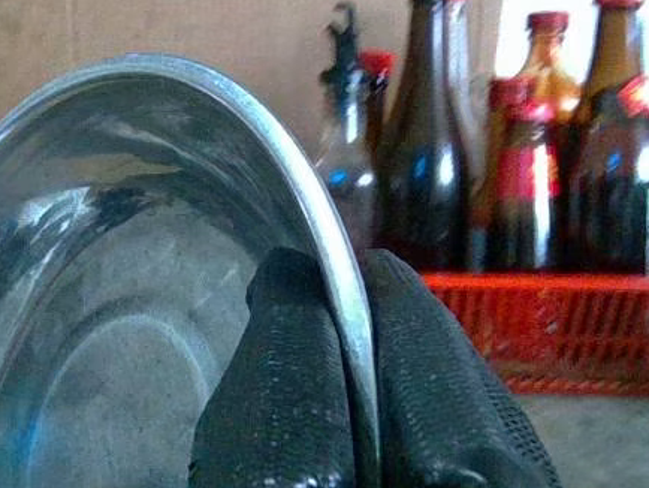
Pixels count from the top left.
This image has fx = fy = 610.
Measure the straight-line distance from the surface at (138,20) to the surface at (552,328).
Answer: ~16.7 inches
Which has more distance from the camera: the surface at (554,348) or the surface at (180,446)?
Answer: The surface at (554,348)
As seen in the photo, which lies farther from the camera: the surface at (231,114) or the surface at (42,111)?
Answer: The surface at (42,111)
What's the camera depth reading for the surface at (163,148)?
Answer: ~5.5 inches
Which one's nearer, the surface at (552,328) or the surface at (138,20)?
Answer: The surface at (552,328)
how far is the surface at (42,111) from the surface at (163,148) in real life
Answer: ~1.1 inches
Next, the distance between the surface at (231,114) and the surface at (554,348).
Answer: ~13.0 inches
